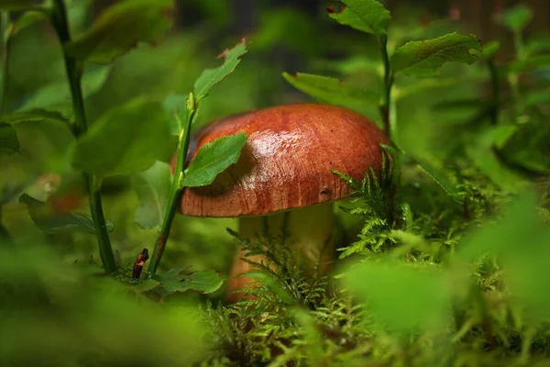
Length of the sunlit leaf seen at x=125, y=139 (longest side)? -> 2.9 centimeters
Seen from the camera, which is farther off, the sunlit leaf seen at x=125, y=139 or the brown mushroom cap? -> the brown mushroom cap
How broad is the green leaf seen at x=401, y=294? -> 1.4 centimeters
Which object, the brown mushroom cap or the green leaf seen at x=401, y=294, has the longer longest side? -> the brown mushroom cap
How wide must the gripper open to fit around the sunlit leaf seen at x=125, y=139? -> 1.8 centimeters
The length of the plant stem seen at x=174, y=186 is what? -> 5.9 centimeters
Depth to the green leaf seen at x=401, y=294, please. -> 15.3 centimeters
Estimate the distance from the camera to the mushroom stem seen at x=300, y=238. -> 24.8 centimeters
